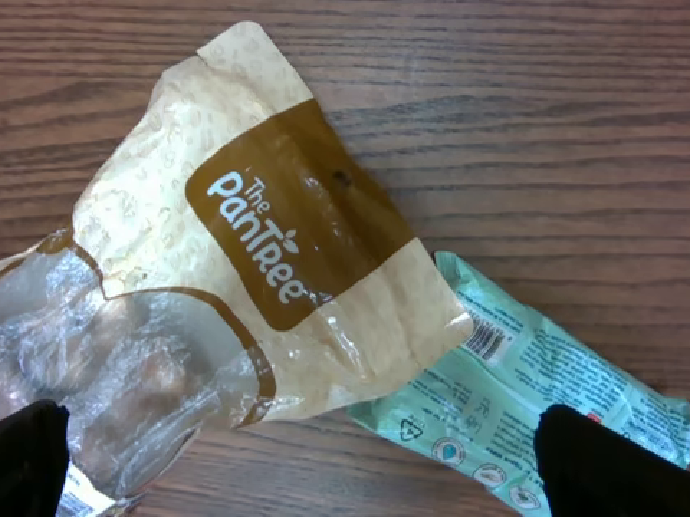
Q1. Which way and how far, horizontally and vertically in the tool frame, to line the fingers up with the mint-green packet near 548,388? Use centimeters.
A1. Move 9.1 cm to the right and 5.0 cm down.

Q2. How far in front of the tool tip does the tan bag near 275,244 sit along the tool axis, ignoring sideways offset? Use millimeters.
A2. Looks like 82 mm.

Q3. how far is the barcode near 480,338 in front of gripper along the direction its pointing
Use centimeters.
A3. 8.0 cm or so.

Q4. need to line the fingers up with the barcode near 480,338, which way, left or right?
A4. The barcode near 480,338? right.

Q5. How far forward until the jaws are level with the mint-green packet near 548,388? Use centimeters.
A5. About 7.1 cm along the axis.

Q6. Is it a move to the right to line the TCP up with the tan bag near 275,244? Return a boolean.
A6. False

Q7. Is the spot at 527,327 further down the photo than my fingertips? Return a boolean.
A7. False.

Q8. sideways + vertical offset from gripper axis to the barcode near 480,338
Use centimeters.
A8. The sideways and vertical offset from the gripper's axis to the barcode near 480,338 is 6.5 cm to the right and 3.3 cm down.

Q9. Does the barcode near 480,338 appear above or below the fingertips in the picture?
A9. In the picture, the barcode near 480,338 is above the fingertips.

